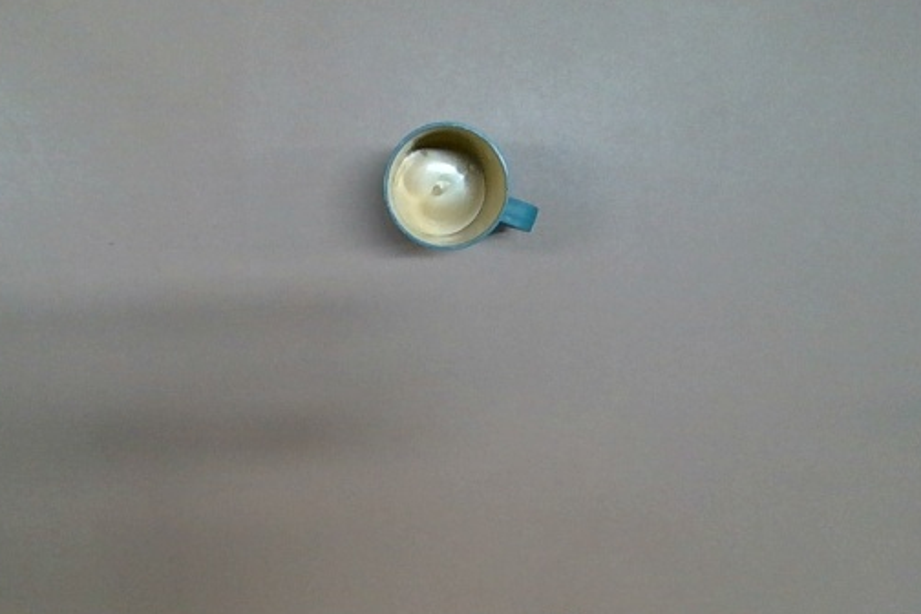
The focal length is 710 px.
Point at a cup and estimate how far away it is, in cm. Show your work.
Pixel: (444, 187)
Opposite edges: (385, 201), (506, 170)
Size in the image = sqrt((506 - 385)**2 + (201 - 170)**2) = 125 px
Real size ~ 9.1 cm
Distance from the camera = focal length * real size / size in the image = 710 * 9.1 / 125 = 51.7 cm
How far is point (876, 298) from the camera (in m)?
0.56
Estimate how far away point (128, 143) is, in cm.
55.4
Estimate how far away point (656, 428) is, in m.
0.59
